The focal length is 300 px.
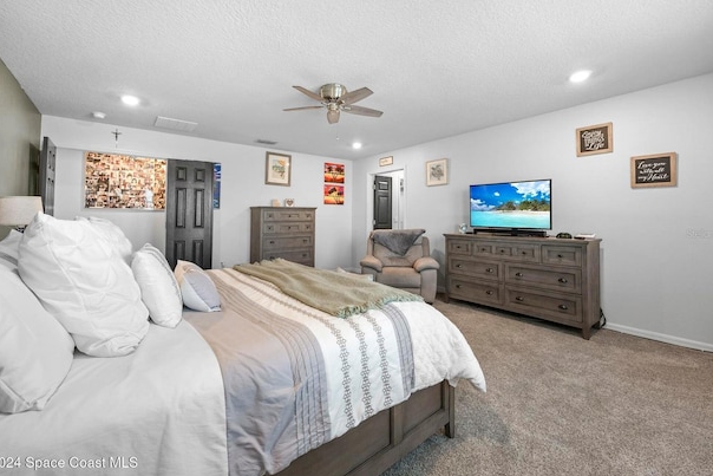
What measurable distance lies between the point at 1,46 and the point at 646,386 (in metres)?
5.43

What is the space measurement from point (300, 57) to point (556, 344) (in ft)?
11.4

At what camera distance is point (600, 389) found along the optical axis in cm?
214

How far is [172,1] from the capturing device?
1.81 metres

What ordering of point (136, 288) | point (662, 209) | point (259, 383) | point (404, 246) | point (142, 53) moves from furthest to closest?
point (404, 246) > point (662, 209) > point (142, 53) > point (136, 288) > point (259, 383)

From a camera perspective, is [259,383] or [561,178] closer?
[259,383]

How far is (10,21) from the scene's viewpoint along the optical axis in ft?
6.48

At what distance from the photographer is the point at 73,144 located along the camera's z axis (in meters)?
3.95

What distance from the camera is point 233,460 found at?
3.23 feet

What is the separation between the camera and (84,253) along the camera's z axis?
3.54 ft

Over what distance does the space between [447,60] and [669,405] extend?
2895 millimetres

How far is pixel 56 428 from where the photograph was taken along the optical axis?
0.76 metres

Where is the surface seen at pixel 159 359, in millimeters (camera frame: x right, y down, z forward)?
(-687, 424, 1046)

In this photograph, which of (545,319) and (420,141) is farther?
(420,141)

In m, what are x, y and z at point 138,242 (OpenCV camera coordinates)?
(-3.25, 0.07, 4.44)

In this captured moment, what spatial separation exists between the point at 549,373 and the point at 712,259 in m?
2.00

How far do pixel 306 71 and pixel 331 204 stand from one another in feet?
12.6

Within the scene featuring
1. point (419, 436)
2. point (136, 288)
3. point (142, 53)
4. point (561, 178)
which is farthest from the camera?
point (561, 178)

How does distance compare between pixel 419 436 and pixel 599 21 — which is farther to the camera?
pixel 599 21

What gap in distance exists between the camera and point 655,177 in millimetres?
2995

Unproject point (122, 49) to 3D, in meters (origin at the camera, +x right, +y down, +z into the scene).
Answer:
(-1.83, -1.48, 2.30)

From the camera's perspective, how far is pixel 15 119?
288cm

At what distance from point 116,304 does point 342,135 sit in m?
4.06
